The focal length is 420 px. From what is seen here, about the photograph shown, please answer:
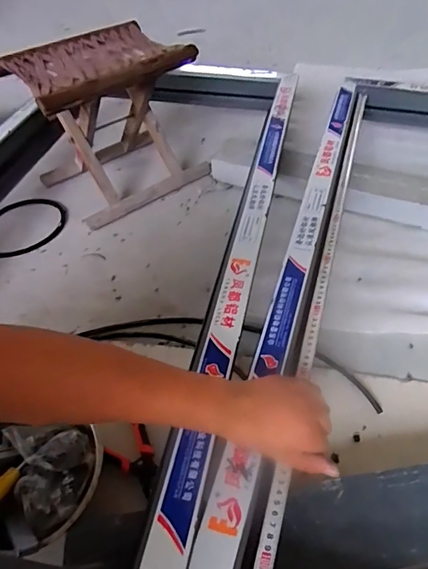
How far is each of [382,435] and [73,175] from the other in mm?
878

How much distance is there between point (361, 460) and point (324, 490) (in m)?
0.101

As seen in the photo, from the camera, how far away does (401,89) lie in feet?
3.283

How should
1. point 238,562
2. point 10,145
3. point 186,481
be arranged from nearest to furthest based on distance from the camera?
1. point 238,562
2. point 186,481
3. point 10,145

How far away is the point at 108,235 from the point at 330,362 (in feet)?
1.726

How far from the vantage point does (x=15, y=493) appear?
48.6cm

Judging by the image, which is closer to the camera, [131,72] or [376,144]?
[131,72]

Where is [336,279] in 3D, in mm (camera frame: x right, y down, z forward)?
(220, -7, 749)

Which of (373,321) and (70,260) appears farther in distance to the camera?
(70,260)

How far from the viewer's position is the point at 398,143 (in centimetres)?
107.5

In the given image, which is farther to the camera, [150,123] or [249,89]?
[249,89]

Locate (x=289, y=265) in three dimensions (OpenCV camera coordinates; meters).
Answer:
(0.111, -0.027, 0.616)

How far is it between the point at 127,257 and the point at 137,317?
0.168m

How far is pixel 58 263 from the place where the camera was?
0.862 metres

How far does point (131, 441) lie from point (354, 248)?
21.16 inches

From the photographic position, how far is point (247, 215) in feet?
2.280

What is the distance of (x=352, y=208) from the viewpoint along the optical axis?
33.96 inches

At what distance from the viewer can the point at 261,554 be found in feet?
1.148

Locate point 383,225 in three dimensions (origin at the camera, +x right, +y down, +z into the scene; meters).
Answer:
(0.343, -0.117, 0.846)

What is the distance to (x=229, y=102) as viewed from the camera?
1.141 metres

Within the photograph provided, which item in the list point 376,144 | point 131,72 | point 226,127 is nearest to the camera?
point 131,72

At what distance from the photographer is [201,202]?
0.970m

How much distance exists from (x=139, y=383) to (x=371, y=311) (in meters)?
0.493
